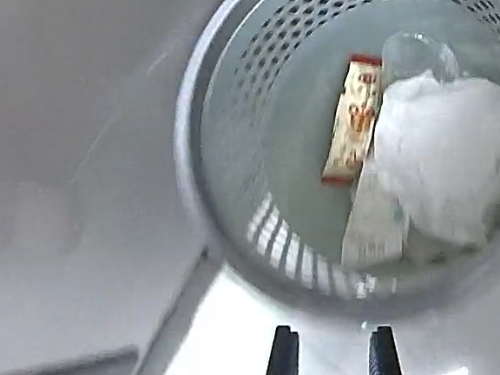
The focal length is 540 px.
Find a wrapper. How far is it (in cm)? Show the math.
Location: (356, 131)
Opposite edges: (338, 185), (369, 57)
Apparent span = √((369 - 338)² + (185 - 57)²) = 132 px
Actual span ≈ 12.3 cm
Depth = focal length · actual span / apparent span = 540 · 12.3 / 132 = 50.3 cm
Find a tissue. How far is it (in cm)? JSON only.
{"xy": [452, 155], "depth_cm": 45.5}
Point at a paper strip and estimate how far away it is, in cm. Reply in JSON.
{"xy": [372, 228], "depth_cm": 46.0}
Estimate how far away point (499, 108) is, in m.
0.44
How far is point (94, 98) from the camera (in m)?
0.34
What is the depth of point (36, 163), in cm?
32.9
